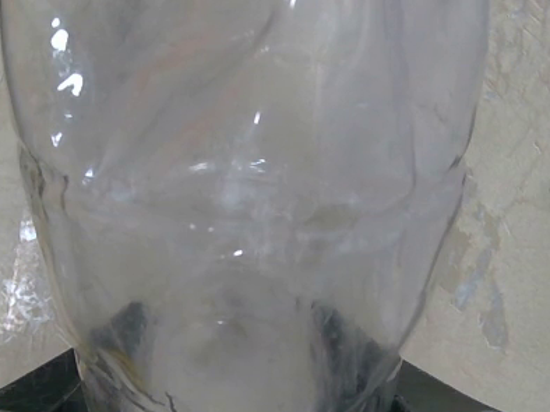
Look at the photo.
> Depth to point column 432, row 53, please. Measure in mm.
267 mm or so.
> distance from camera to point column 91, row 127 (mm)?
I'd estimate 240 mm.
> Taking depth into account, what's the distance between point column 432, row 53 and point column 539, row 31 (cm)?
I get 5.3 cm.
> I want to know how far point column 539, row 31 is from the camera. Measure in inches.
Point column 539, row 31 sits about 10.8 in away.
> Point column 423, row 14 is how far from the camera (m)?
0.267 m.
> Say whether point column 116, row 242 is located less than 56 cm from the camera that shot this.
yes
